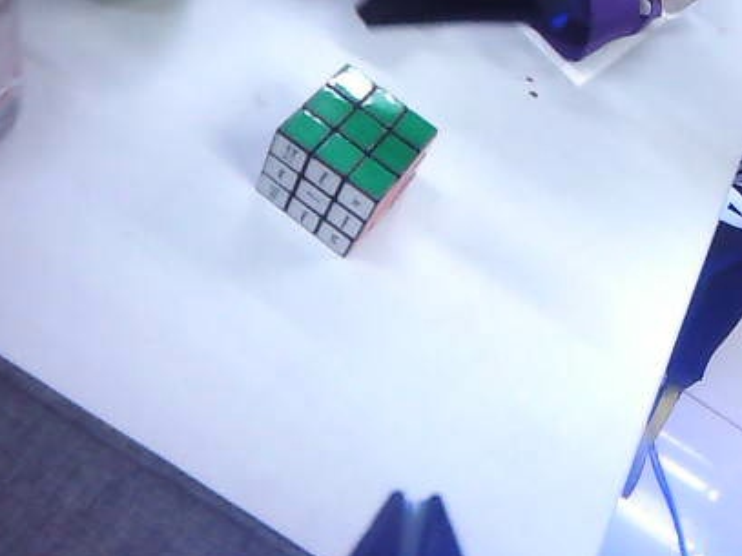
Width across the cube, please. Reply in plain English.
It's about 61 millimetres across.
